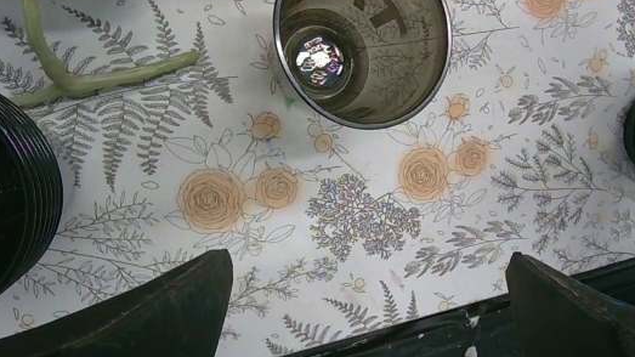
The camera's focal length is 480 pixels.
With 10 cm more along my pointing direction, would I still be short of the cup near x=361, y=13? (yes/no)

Yes

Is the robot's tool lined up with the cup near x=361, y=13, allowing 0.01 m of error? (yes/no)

No

